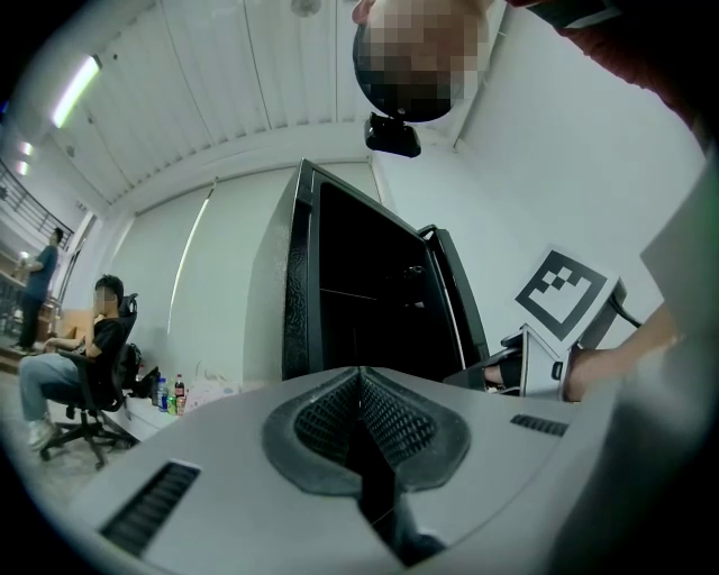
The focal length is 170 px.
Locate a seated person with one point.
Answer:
(79, 365)

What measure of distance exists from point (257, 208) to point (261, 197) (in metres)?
0.159

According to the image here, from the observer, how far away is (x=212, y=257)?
1.123 meters

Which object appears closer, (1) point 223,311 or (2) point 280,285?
(2) point 280,285

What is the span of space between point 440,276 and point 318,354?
13.76 inches

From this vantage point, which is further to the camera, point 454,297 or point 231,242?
point 231,242

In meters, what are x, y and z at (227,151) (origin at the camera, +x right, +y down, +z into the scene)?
(-1.477, -1.527, 1.281)

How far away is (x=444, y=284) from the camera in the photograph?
0.382 meters

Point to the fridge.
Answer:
[360, 302]

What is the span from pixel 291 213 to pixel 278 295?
0.335 feet

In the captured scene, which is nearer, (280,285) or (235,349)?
(280,285)

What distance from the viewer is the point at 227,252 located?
1148mm

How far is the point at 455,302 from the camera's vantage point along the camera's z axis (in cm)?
35.6

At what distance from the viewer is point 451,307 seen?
36.3cm

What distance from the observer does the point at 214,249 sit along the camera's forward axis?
1.145 metres

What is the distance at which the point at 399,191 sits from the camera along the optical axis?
4.146 feet

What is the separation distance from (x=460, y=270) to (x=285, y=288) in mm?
395

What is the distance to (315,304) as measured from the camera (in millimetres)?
161

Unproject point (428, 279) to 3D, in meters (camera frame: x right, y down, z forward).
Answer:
(0.170, -0.021, 0.400)
